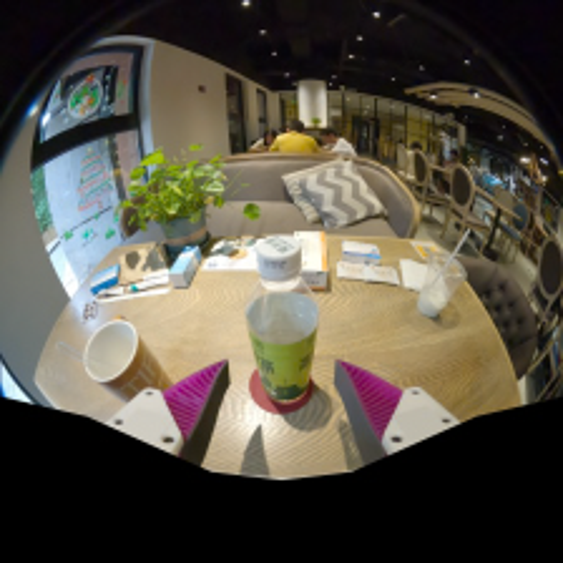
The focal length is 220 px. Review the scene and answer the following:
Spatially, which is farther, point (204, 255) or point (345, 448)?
point (204, 255)

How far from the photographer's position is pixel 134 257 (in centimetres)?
50.2

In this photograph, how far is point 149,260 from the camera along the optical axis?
20.08 inches

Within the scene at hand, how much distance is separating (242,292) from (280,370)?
10.41 inches

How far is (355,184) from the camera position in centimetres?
113.8

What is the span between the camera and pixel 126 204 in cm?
44.1

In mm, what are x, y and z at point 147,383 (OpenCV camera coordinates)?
(-154, 117, 192)

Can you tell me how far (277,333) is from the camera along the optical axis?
16.2cm

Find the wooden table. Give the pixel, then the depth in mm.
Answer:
(378, 333), 347 mm

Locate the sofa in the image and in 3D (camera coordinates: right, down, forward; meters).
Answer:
(252,184), at (-0.203, -0.639, 1.364)

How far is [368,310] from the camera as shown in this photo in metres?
0.39

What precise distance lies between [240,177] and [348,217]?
767mm

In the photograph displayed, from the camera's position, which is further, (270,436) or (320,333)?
(320,333)

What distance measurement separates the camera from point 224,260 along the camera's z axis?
0.53 meters

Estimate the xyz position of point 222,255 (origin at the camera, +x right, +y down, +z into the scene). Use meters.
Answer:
(-0.156, -0.065, 0.550)

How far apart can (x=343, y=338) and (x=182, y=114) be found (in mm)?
2426

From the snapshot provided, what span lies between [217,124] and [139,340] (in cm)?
321.5

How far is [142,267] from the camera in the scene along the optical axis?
0.50m

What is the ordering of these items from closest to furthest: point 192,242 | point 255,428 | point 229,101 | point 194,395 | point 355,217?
1. point 194,395
2. point 255,428
3. point 192,242
4. point 355,217
5. point 229,101
